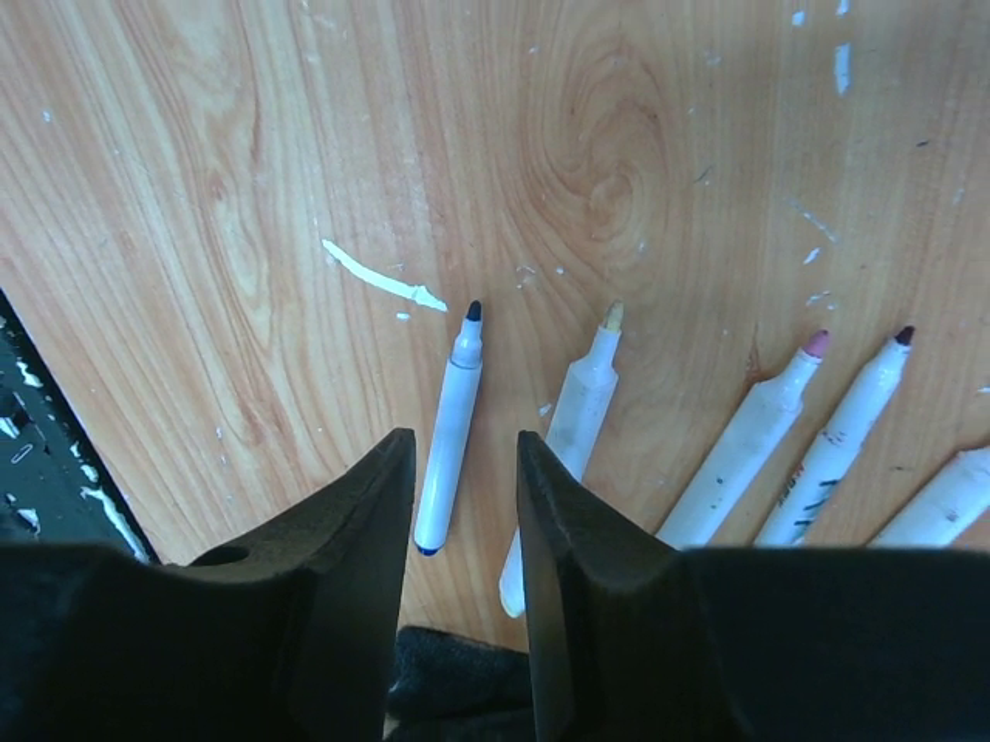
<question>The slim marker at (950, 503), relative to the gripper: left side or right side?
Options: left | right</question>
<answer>right</answer>
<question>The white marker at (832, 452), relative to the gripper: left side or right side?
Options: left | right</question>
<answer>right</answer>
